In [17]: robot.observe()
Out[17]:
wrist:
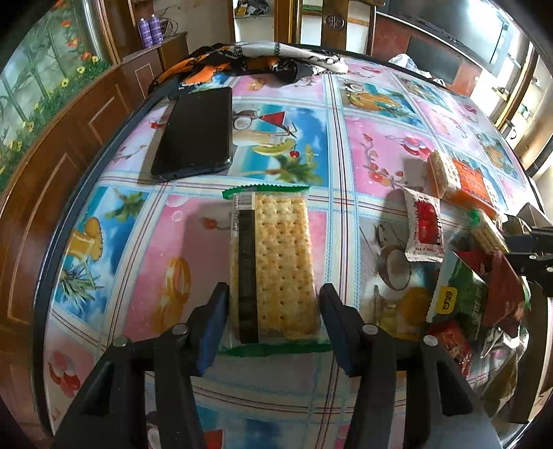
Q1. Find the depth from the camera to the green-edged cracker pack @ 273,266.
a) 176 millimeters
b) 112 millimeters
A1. b)

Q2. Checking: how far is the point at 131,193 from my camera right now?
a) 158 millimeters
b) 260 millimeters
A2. a)

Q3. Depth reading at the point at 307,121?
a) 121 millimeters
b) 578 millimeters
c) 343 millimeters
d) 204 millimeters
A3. d)

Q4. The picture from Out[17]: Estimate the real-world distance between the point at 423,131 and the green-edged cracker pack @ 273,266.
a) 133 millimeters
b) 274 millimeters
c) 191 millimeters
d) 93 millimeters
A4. b)

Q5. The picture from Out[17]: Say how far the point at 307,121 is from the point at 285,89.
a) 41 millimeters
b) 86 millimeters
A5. b)

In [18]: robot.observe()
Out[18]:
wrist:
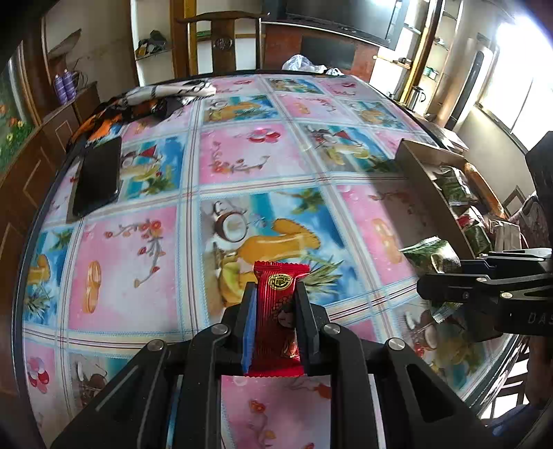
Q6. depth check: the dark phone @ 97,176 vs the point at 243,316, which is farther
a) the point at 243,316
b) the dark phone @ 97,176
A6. b)

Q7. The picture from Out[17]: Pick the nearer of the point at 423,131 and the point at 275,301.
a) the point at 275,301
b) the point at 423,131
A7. a)

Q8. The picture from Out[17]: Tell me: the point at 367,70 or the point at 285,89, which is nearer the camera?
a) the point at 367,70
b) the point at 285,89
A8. b)

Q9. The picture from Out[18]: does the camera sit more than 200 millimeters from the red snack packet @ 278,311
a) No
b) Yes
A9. a)

